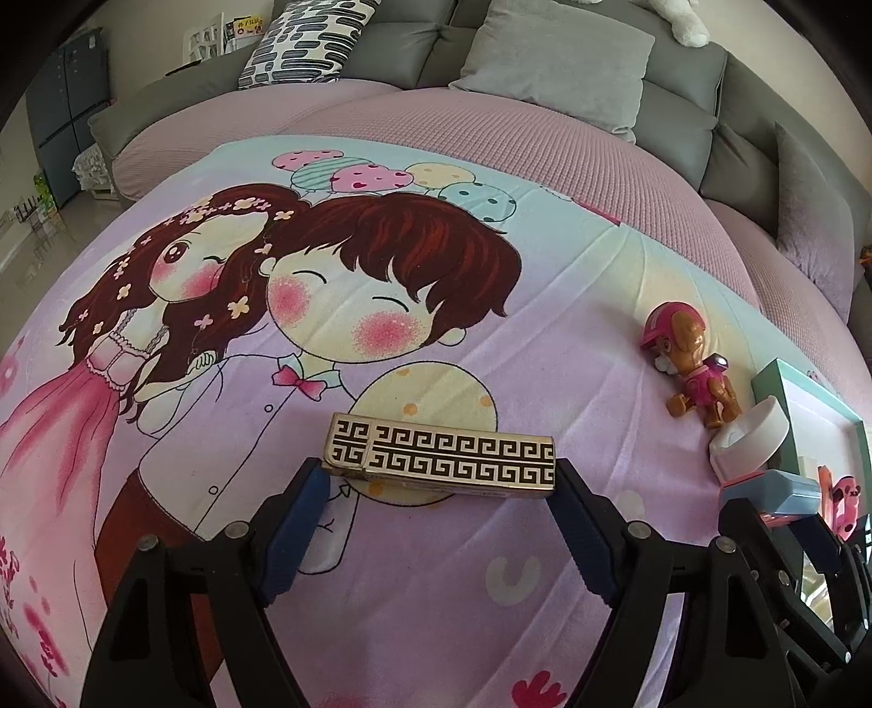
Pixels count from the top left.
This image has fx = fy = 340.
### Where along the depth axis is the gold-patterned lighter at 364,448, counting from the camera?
~11 cm

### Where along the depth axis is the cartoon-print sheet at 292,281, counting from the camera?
~16 cm

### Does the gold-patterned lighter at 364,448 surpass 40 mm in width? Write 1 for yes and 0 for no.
0

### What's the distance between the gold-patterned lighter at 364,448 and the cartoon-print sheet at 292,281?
~11 cm

